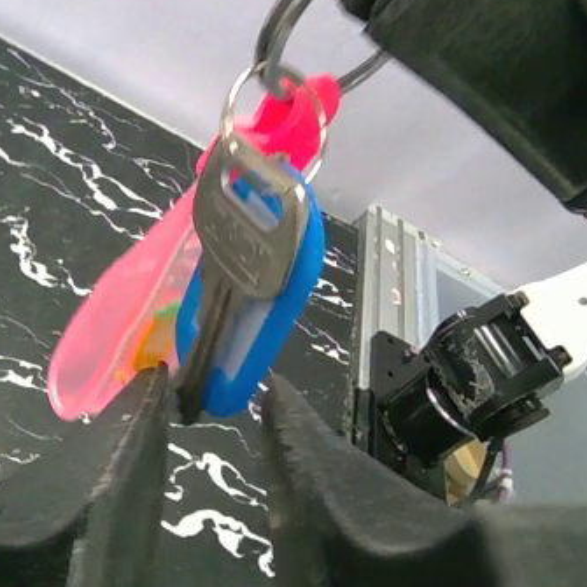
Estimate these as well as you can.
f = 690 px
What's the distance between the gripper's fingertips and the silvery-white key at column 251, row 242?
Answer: 5.7 centimetres
